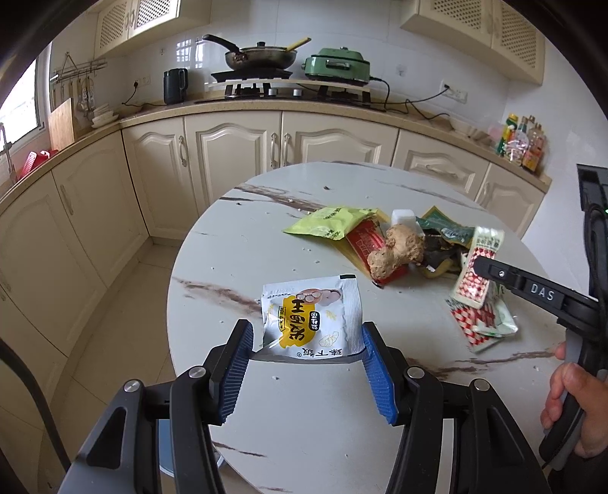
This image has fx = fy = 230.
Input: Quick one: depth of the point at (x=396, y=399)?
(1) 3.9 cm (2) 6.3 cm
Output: 2
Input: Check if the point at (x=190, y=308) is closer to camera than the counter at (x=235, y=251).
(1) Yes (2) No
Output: 1
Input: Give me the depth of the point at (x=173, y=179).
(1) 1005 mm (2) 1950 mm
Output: 1
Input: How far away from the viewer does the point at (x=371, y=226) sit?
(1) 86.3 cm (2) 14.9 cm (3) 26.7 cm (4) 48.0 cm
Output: 3
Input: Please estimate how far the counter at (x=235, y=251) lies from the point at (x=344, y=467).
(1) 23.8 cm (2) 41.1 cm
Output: 1
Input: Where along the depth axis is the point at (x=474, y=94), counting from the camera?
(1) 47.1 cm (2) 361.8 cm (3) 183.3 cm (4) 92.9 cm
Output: 4
